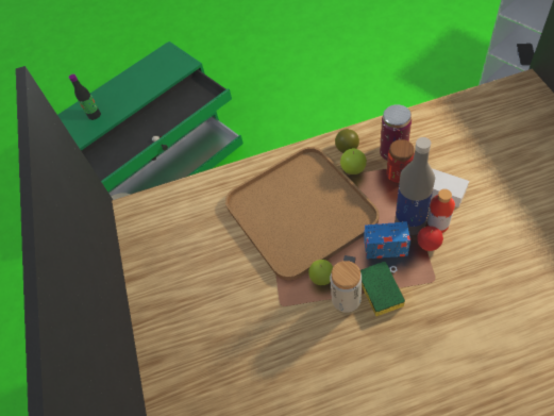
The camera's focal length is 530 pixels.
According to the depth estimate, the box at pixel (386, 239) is 4.0 ft from the camera.
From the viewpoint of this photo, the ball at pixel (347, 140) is 4.6 ft away.
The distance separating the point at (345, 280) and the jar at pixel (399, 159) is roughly 1.2 ft.
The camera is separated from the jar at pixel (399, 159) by 4.3 ft.
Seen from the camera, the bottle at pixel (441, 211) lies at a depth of 4.0 ft.
